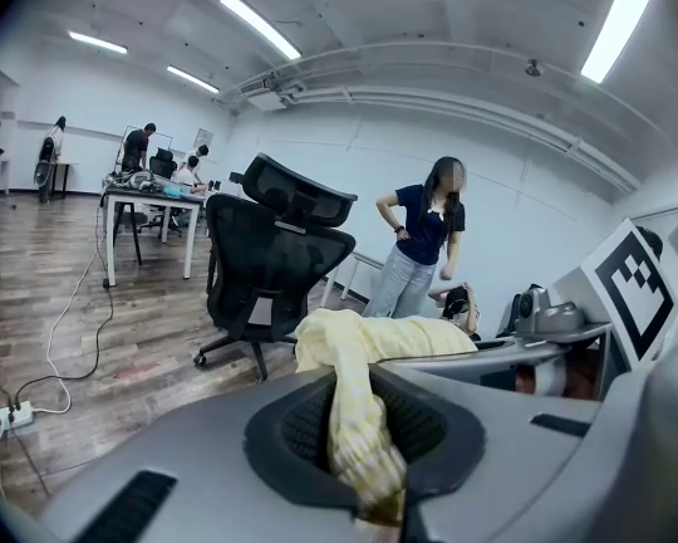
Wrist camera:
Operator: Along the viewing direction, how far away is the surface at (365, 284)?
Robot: Approx. 8.2 ft
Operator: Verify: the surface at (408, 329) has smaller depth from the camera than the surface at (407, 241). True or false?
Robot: True
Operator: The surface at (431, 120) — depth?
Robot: Approx. 6.5 ft
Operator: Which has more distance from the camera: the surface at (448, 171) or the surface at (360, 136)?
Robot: The surface at (360, 136)
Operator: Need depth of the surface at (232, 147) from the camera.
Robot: Approx. 13.7 ft
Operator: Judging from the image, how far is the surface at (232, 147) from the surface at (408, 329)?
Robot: Approx. 19.5 ft
